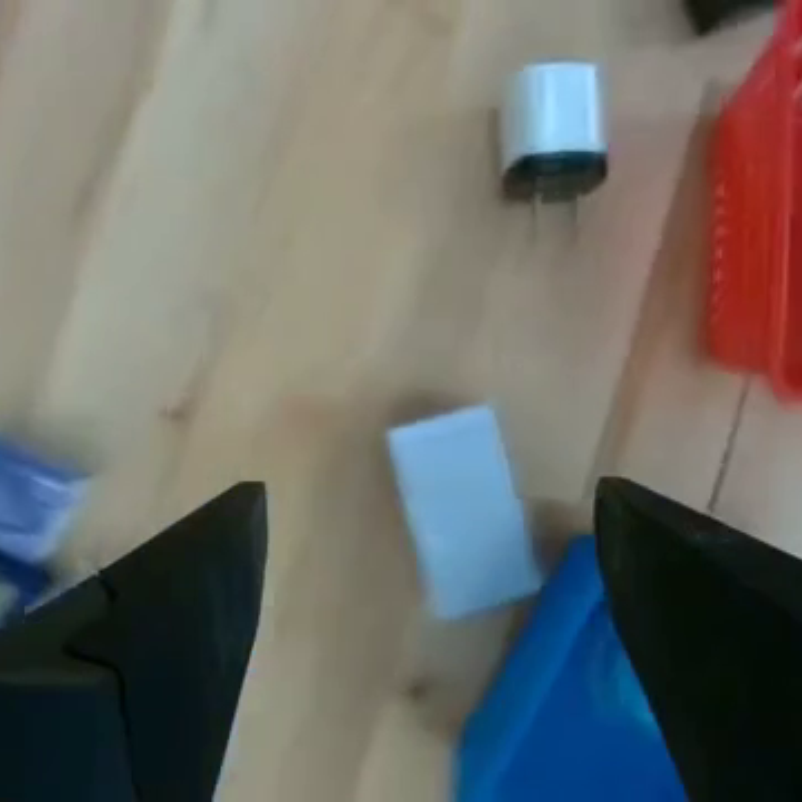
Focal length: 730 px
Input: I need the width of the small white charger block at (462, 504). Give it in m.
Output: Roughly 0.035 m.
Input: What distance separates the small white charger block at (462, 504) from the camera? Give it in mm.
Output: The small white charger block at (462, 504) sits about 228 mm away.
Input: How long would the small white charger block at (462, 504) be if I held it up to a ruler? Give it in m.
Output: Best guess, 0.063 m.
